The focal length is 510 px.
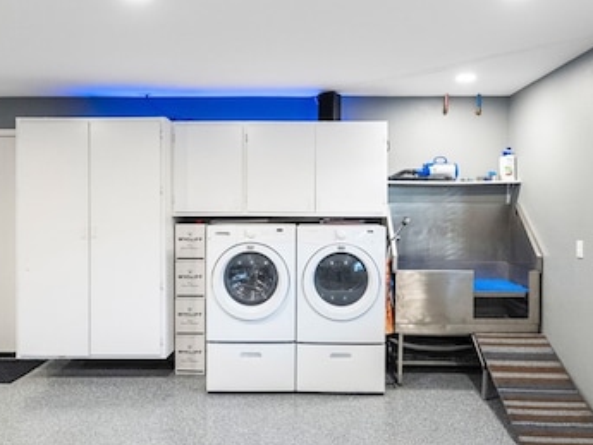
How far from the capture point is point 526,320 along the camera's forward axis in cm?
387

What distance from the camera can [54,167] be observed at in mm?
3978

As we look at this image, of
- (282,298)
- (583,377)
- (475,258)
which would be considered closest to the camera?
(583,377)

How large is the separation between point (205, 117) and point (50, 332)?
2.22 metres

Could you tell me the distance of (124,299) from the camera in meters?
3.99

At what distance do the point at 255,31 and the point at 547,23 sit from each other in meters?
1.59

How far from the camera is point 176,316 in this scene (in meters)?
4.21

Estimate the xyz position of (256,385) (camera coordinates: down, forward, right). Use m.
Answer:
(1.22, 3.85, -0.30)

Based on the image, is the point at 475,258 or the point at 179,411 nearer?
the point at 179,411

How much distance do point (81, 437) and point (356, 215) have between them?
7.87 feet

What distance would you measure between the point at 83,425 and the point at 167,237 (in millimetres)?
1442

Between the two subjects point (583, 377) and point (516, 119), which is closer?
point (583, 377)

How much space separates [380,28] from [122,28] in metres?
1.43

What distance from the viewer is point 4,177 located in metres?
4.63

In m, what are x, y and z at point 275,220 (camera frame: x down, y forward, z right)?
(-0.02, 4.37, -0.18)

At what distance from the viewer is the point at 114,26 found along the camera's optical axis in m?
2.77

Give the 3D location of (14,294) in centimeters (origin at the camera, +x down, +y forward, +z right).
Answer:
(65, 466, -256)

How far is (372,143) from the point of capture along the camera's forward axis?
3.99 m

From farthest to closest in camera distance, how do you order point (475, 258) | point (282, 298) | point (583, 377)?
1. point (475, 258)
2. point (282, 298)
3. point (583, 377)

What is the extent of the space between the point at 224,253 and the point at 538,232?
7.97ft

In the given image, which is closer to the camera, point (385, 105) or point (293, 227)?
point (293, 227)

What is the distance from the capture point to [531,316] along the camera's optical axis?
3.85 m

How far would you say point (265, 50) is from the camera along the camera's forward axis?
3.21 metres
